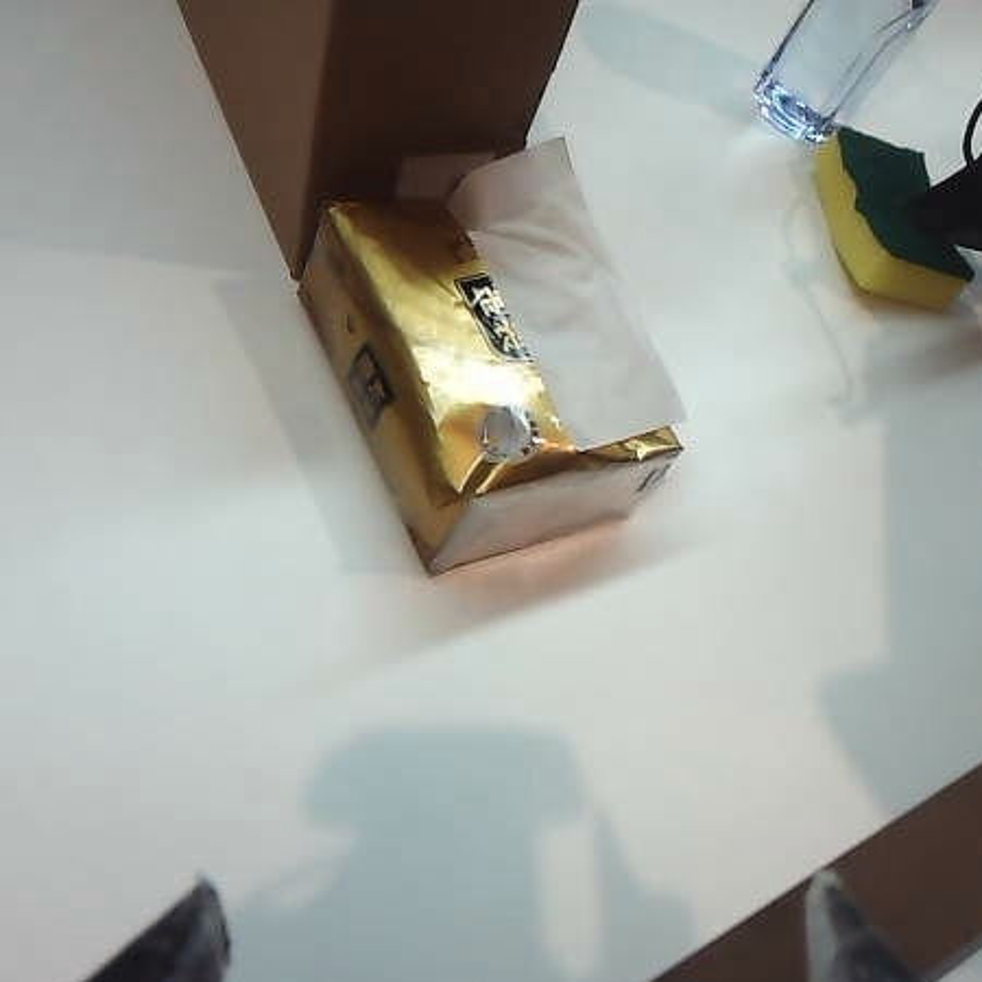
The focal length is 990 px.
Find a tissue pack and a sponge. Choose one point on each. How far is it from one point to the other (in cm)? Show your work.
Tissue pack: at (489, 478), depth ≈ 34.4 cm
Sponge: at (867, 175), depth ≈ 57.1 cm
Gap across the image ≈ 26.4 cm
Depth gap = 57.1 - 34.4 = 22.7 cm
Distance = √(gap across the image² + depth gap²) = √(26.4² + 22.7²) = 34.8 cm
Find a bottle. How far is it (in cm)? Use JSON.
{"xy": [839, 44], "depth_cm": 56.1}
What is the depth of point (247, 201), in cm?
42.8
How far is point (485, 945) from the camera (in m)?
0.328
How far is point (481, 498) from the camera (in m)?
0.345
